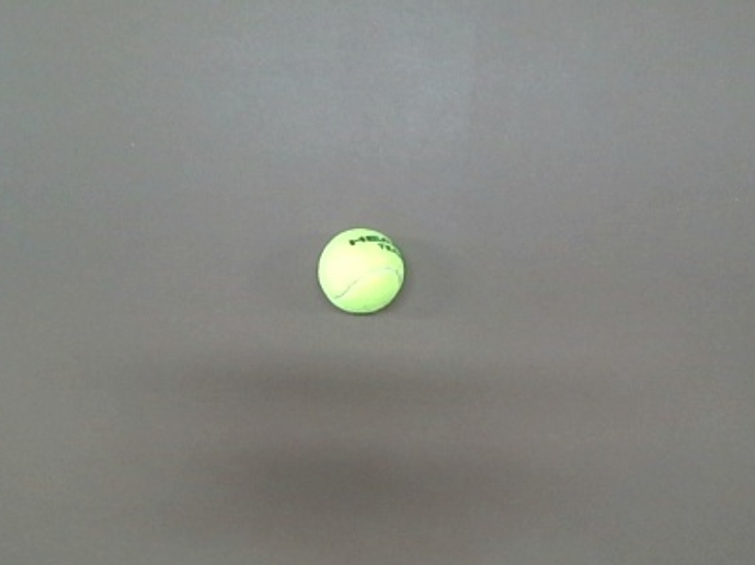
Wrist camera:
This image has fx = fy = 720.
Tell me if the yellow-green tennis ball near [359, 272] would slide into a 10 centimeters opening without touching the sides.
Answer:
Yep
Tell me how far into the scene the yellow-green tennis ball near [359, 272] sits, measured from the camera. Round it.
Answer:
Looks like 54 centimeters.
